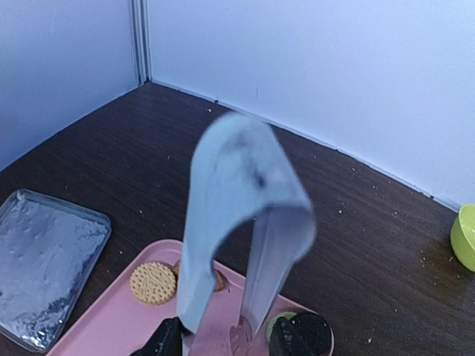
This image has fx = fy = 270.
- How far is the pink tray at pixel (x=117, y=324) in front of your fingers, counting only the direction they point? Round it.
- 4 inches
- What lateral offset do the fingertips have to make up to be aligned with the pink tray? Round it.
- left 4 inches
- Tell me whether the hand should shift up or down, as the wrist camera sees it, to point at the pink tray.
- down
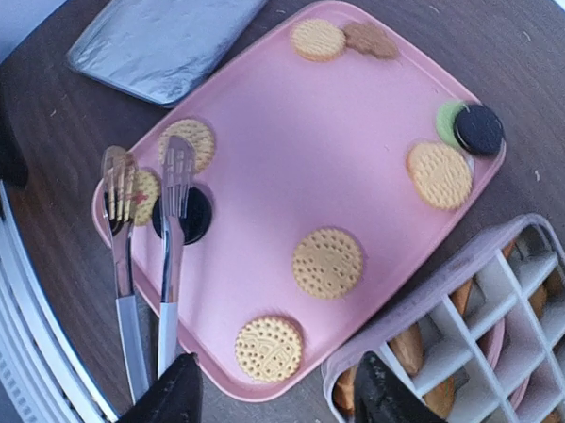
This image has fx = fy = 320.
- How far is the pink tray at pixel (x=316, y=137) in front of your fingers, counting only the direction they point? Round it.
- 7 inches
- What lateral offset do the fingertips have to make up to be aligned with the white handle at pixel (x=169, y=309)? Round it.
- left 3 inches
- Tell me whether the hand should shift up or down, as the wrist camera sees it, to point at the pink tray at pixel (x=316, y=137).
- up
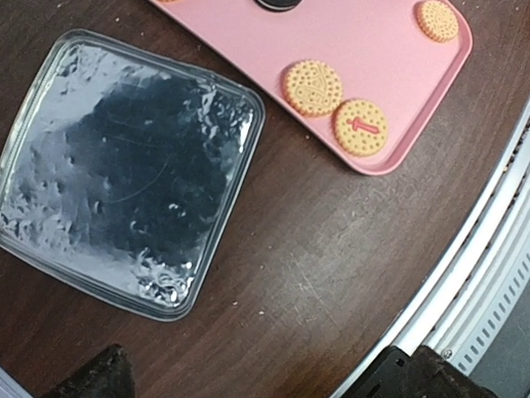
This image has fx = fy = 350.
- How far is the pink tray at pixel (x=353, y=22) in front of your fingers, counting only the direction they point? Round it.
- 10 inches
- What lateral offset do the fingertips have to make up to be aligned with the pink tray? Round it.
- right 3 inches
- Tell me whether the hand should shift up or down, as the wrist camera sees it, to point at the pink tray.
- up
